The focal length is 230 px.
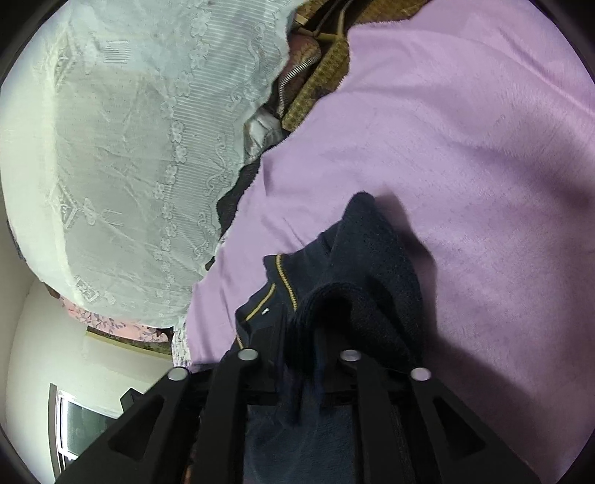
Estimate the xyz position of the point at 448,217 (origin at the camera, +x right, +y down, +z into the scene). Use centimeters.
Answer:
(7.4, -1.8, 9.6)

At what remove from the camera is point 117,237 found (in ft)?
1.735

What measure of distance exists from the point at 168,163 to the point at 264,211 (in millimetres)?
332

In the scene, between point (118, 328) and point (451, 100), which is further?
point (118, 328)

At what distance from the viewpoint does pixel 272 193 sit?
9.50 inches

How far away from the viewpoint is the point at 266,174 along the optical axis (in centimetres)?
26.3

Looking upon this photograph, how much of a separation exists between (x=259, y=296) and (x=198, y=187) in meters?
0.346

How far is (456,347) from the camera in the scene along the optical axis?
0.080 meters

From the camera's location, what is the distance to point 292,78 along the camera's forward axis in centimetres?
31.0

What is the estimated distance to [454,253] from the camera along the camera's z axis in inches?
3.64

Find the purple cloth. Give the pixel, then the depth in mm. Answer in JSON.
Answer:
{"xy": [464, 130], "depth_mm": 78}

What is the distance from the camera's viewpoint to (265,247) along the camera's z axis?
0.862ft

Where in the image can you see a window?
[74,424]

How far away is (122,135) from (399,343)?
0.574 metres

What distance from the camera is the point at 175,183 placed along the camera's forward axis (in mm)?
461

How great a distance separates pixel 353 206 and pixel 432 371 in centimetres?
9.7

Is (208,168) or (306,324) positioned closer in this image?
(306,324)

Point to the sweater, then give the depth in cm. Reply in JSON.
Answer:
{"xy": [372, 268], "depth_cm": 11.6}

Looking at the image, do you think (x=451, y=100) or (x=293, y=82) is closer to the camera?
(x=451, y=100)

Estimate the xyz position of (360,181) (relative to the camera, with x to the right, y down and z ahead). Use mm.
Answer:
(42, -49, 147)
